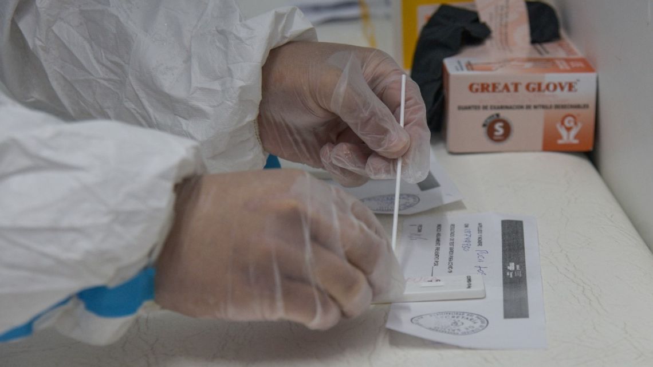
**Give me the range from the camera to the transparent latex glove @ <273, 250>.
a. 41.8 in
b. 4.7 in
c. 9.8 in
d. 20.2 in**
d.

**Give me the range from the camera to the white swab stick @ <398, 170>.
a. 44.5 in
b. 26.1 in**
b.

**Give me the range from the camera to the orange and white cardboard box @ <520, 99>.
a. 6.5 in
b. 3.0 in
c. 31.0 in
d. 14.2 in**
c.

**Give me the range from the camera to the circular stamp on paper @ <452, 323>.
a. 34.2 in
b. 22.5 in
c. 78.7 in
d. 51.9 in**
b.

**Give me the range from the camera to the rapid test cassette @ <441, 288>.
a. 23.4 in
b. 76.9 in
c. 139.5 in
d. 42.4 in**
a.

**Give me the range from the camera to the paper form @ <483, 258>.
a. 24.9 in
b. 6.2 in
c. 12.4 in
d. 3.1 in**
a.

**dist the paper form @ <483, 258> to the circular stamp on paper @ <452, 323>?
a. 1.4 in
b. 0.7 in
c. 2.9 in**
c.

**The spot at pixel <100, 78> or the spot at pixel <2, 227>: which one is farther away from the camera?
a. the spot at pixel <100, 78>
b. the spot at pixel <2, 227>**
a.

